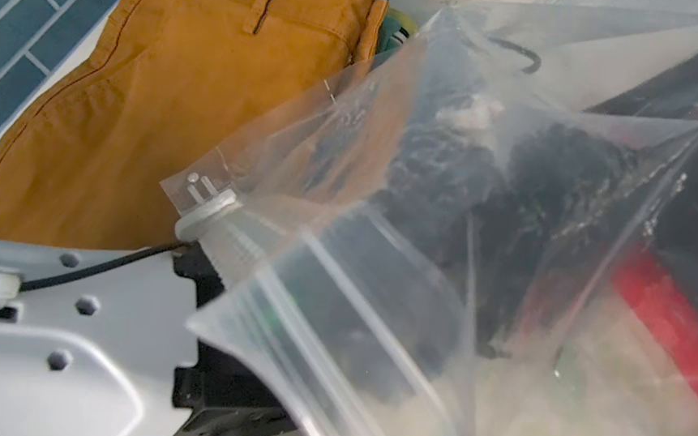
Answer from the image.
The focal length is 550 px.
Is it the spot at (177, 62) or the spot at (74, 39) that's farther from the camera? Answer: The spot at (74, 39)
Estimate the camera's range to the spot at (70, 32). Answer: About 753 mm
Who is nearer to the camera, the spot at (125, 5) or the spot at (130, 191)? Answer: The spot at (130, 191)
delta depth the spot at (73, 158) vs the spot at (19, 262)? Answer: About 221 mm
